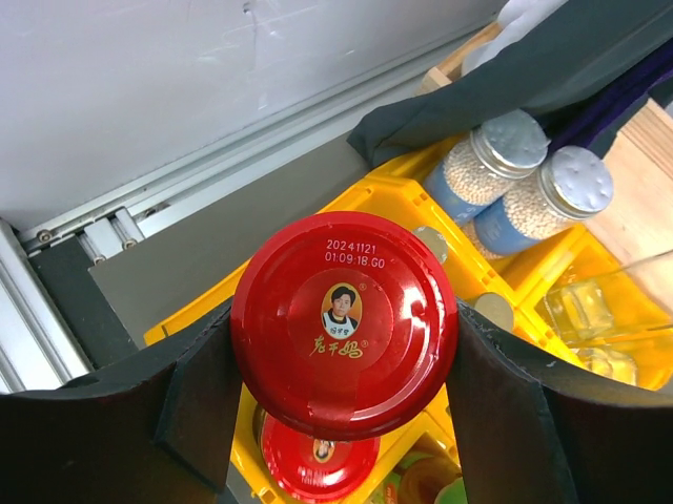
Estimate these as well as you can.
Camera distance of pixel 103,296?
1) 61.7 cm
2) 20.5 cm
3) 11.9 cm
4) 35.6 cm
4) 35.6 cm
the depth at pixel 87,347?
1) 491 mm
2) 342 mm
2) 342 mm
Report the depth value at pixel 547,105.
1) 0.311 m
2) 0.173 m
1) 0.311 m
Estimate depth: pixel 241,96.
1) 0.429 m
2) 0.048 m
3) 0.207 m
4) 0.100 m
1) 0.429 m
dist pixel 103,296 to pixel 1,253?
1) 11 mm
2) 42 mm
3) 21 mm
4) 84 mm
4) 84 mm
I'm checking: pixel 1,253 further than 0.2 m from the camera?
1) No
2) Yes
2) Yes
